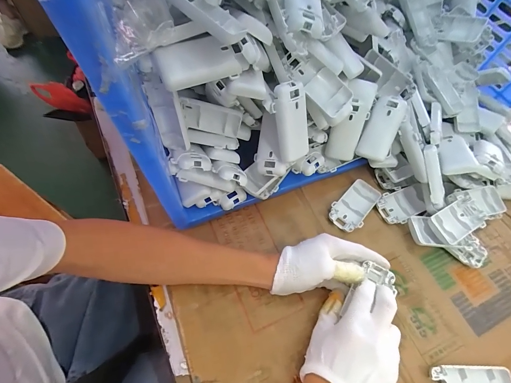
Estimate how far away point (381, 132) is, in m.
0.40
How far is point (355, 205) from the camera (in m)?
0.42
